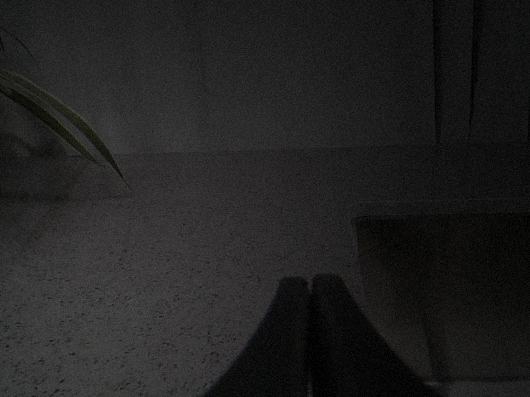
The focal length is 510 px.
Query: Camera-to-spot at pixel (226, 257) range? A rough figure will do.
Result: 404 millimetres
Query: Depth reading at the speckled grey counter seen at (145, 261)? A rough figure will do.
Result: 406 millimetres
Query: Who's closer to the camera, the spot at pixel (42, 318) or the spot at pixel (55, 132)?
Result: the spot at pixel (42, 318)
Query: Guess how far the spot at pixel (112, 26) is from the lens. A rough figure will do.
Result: 622 millimetres
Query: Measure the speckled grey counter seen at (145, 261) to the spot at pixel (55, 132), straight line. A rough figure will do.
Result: 345 millimetres
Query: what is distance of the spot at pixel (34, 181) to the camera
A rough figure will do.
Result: 592 millimetres
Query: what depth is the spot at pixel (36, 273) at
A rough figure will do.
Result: 400 millimetres
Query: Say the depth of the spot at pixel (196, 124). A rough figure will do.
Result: 651 millimetres
